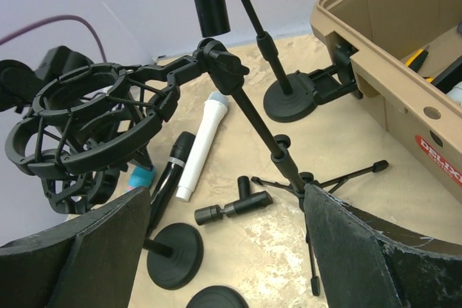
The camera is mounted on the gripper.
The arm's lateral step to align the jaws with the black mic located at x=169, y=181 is 11.1 centimetres to the left.
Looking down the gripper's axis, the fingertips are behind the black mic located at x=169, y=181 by 25.5 centimetres.
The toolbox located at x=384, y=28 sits 39.0 centimetres from the gripper's fingertips.
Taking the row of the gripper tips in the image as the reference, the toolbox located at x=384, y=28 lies above it.
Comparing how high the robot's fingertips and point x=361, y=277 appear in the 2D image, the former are higher.
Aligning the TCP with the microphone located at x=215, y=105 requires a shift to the left.
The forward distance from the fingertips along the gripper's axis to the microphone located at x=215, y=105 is 38.2 centimetres.
